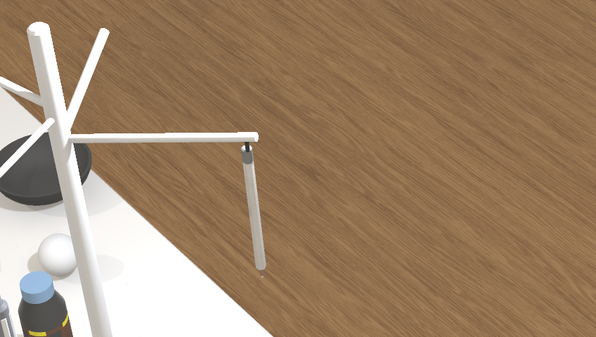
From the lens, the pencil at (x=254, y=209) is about 1.29 meters away.
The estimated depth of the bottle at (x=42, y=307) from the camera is 1.59 meters.
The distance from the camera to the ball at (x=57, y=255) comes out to 1.72 meters.
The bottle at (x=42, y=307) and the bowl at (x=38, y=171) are 0.31 meters apart.
